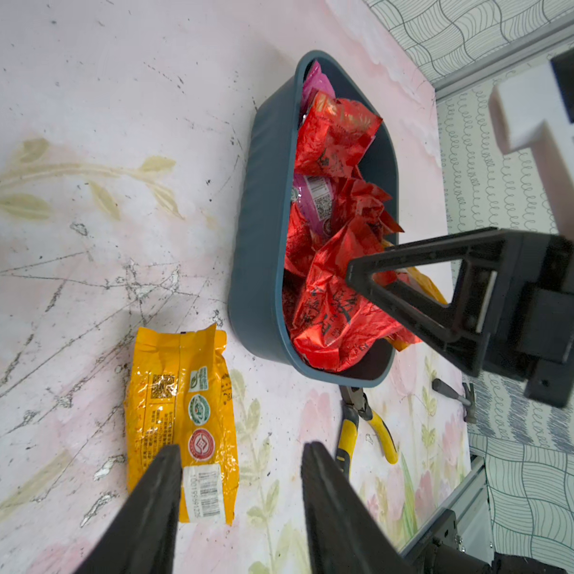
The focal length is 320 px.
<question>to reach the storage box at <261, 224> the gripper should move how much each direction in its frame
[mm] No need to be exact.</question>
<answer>right by 14 millimeters / up by 17 millimeters / forward by 161 millimeters</answer>
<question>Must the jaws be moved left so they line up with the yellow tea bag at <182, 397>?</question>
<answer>yes</answer>
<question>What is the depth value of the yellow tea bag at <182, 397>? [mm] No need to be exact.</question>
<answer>185 millimeters</answer>
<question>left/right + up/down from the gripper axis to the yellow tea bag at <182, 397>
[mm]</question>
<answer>left by 34 millimeters / down by 52 millimeters</answer>
